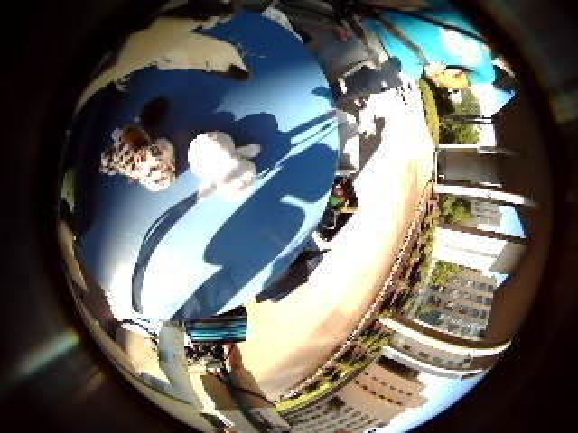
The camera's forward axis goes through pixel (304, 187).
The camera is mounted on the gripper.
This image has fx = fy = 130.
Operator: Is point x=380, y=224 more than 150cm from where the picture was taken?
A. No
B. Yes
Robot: B
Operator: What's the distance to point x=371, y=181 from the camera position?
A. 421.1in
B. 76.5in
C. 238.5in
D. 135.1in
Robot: B
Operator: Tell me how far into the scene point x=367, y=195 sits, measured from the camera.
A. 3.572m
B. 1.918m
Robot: B
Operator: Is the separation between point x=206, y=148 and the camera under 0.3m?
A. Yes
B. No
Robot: A
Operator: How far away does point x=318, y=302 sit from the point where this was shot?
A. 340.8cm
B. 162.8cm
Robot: B
